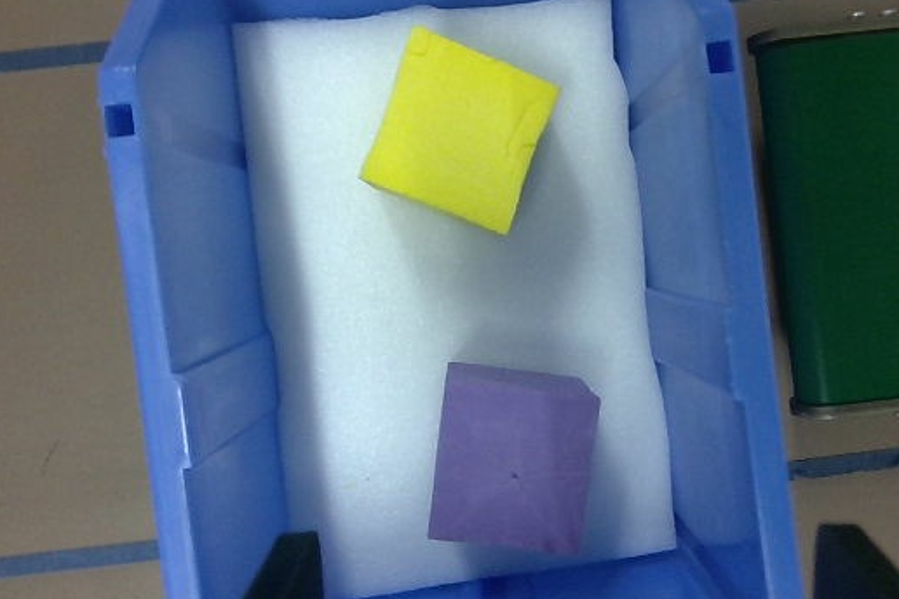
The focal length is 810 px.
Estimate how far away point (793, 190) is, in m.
0.330
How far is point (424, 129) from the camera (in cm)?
29.7
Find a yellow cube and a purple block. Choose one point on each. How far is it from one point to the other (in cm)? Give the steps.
Yellow cube: at (466, 119), depth: about 29.8 cm
Purple block: at (516, 444), depth: about 30.1 cm
Gap in the image plane: about 12.3 cm
Depth gap = 30.1 - 29.8 = 0.3 cm
Distance = sqrt(gap in the image plane^2 + depth gap^2) = sqrt(12.3^2 + 0.3^2) = 12.3 cm
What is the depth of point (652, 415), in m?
0.361
